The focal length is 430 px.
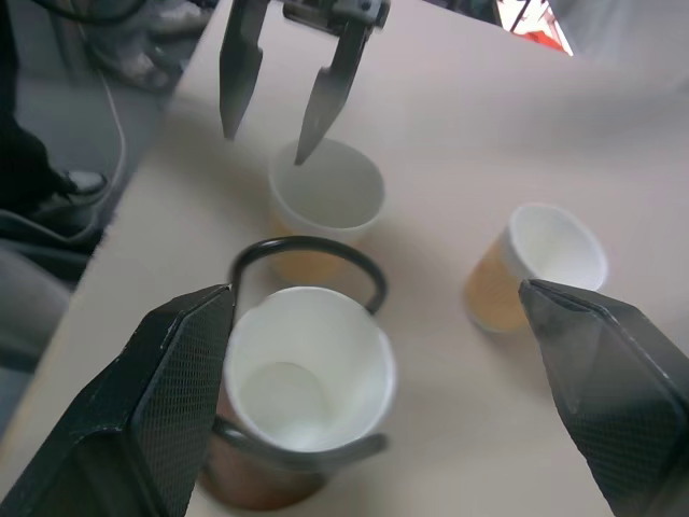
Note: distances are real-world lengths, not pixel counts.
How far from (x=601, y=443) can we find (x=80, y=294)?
0.952ft

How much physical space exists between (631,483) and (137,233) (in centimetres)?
30.9

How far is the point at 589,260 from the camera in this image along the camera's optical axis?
0.30 m

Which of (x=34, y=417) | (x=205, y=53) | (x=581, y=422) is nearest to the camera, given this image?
(x=581, y=422)

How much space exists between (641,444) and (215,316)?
3.04 inches

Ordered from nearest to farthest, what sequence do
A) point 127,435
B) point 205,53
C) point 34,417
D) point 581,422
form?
point 127,435, point 581,422, point 34,417, point 205,53

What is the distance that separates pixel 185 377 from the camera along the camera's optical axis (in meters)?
0.07

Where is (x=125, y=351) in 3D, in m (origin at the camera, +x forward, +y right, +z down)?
(0.067, -0.034, 0.015)

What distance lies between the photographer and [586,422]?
0.08 metres

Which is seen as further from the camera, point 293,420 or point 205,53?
point 205,53

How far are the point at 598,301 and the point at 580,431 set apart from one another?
0.02 m

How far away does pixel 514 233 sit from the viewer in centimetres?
28.7

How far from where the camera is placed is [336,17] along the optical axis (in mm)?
202

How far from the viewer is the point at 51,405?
0.23m

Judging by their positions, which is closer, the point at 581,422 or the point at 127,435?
the point at 127,435

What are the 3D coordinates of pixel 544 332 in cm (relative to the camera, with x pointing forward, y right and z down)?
(9.1, 4.4, 1.6)

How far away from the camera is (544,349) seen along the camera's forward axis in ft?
0.30

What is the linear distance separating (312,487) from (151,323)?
0.658 feet

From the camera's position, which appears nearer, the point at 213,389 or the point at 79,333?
the point at 213,389

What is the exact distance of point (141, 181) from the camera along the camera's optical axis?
327mm

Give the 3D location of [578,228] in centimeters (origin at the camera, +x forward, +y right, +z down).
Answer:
(30.5, 17.3, -2.1)

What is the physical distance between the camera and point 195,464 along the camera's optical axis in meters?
0.07

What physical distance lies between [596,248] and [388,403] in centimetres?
21.2
